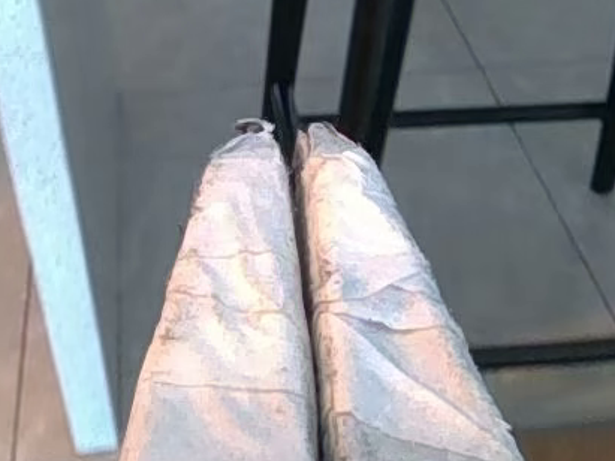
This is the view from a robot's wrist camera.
Input: Quick check: how far is the spot at pixel <548, 434> from the spot at pixel <446, 121>?
[1] 35 cm
[2] 16 cm
[3] 24 cm
[4] 51 cm
Output: 1
Input: Compare the spot at pixel <446, 121> with the spot at pixel <60, 457>: which one is closer to the camera?
[1] the spot at pixel <446, 121>
[2] the spot at pixel <60, 457>
Output: 2
Input: What is the depth value of the spot at pixel <548, 434>?
[1] 94 cm
[2] 49 cm
Output: 1
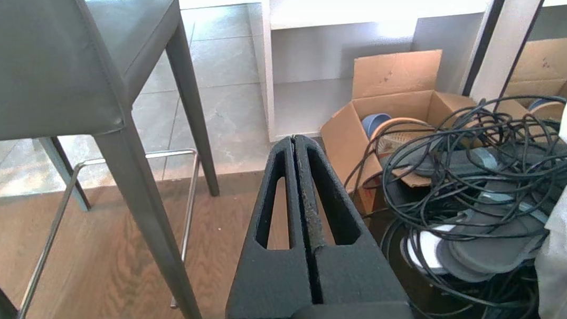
Input: Quick check: how far is the spot at pixel <452, 291> from the spot at pixel <534, 190>?
[1] 21 cm
[2] 43 cm
[3] 86 cm
Output: 1
Input: Compare the spot at pixel <7, 10> with the spot at pixel <459, 294>: which one is closer to the camera?
[1] the spot at pixel <459, 294>
[2] the spot at pixel <7, 10>
Output: 2
Input: What is the depth value of the spot at pixel <508, 178>?
[1] 55 cm
[2] 27 cm
[3] 111 cm
Output: 1
